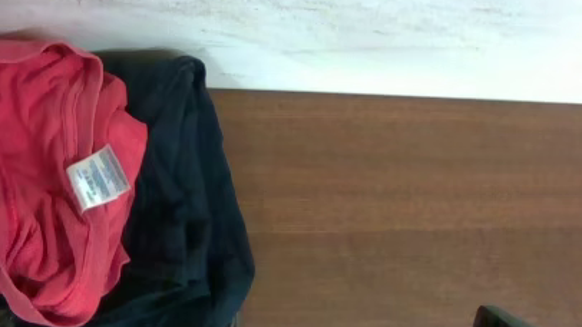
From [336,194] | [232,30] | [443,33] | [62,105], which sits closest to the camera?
[62,105]

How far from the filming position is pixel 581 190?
54.9cm

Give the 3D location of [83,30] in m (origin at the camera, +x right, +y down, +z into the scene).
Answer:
(-0.163, -0.104, 0.353)

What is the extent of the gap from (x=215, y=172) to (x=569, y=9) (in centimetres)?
32.3

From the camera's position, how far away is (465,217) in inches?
19.45

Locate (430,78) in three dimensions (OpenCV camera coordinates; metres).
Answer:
(0.143, -0.088, 0.496)

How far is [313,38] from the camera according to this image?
0.403m

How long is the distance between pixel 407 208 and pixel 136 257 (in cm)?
27.6

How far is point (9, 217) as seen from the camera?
0.273 metres

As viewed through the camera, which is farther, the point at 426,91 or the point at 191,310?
the point at 426,91

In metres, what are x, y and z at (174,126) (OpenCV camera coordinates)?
(-0.089, -0.028, 0.347)

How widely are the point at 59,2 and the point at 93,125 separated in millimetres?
96

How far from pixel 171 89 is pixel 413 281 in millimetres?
286

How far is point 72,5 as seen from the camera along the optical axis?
324 mm

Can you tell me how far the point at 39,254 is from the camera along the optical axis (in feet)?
0.908

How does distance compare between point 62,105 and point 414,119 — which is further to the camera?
point 414,119

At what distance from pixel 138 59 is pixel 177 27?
5.4 centimetres

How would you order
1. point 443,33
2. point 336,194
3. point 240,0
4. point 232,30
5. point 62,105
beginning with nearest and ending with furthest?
point 62,105 → point 240,0 → point 232,30 → point 443,33 → point 336,194

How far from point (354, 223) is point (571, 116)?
1.051 ft

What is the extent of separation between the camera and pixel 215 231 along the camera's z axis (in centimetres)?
36.4

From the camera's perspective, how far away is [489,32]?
0.427 meters

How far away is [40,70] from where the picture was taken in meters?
0.314

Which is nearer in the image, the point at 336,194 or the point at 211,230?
the point at 211,230
